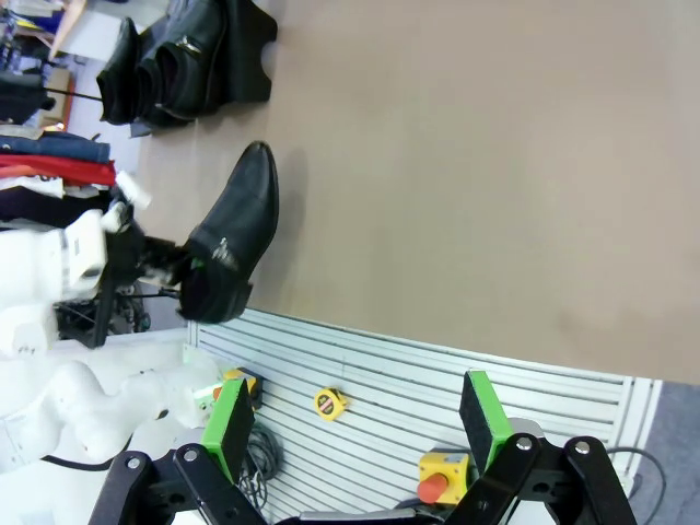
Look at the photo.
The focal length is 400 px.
Prompt: is the small yellow tape measure near (329, 401) thinner than 0.11 meters across
Response: Yes.

Prompt: The small yellow tape measure near (329, 401) — depth, in m?
Response: 0.713

Prompt: For my lab report, what is the width of the shoe near (226, 245), in m?
Response: 0.100

